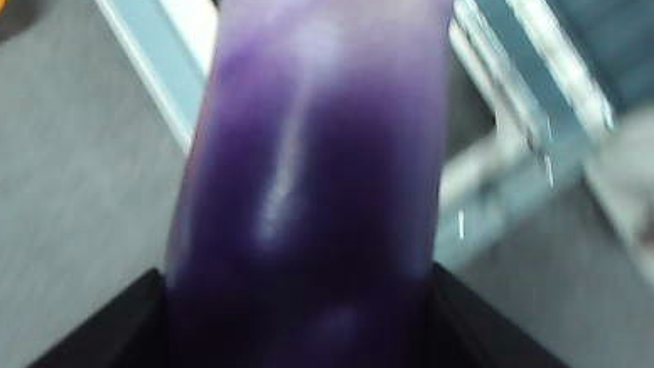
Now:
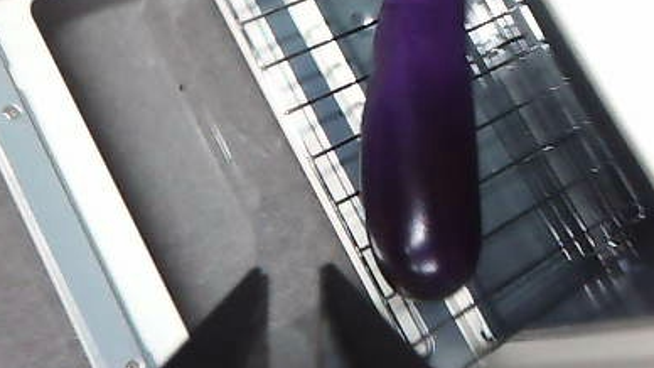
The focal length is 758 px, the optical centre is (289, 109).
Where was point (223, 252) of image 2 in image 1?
hidden
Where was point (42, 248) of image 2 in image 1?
[132, 51]
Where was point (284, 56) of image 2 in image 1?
out of view
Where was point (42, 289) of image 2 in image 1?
[140, 97]
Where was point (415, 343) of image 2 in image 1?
[530, 133]
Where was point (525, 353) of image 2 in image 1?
out of view
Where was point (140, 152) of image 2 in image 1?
out of view
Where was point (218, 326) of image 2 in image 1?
on the gripper
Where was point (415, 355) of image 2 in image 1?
on the gripper
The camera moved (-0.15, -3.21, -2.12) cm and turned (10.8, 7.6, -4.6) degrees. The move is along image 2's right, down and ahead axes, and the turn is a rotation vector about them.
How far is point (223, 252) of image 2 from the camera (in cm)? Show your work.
Match in image 1: hidden, so can't triangulate
Estimated depth ≈ 39.2 cm
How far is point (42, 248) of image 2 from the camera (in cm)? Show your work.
Match in image 1: (132, 51)
Lens distortion: small
Corrected for the turn = (132, 51) rotated by (-10.8, -7.6, 4.6) degrees = (23, 178)
Parallax in y = 178 - 248 = -70 px
Pixels from centre = 178 - 109 = 69 px
Depth = (focal length * move down - pixels from centre * move ahead) / parallax = (758 * (-3.21) - 69 * (-2.12)) / (-70) = (-2433.18 - (-146.28)) / (-70) = -2286.9 / (-70) = 32.7 cm
